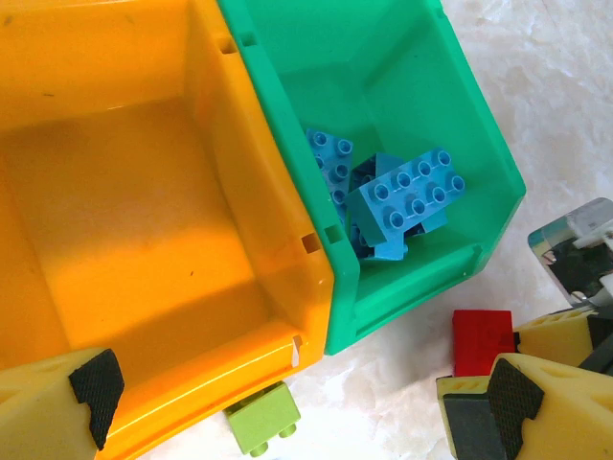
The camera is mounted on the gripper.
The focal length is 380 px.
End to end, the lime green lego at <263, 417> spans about 0.031 metres.
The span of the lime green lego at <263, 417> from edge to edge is 0.021 metres.
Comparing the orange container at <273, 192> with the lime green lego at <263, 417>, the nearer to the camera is the orange container.
